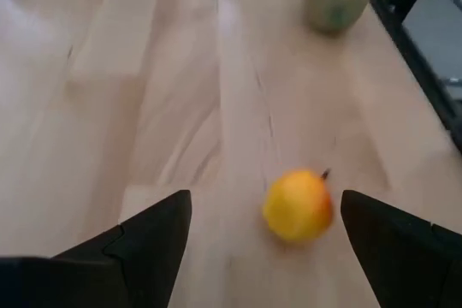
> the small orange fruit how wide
The small orange fruit: about 2.9 cm.
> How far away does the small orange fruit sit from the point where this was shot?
11.1 cm.
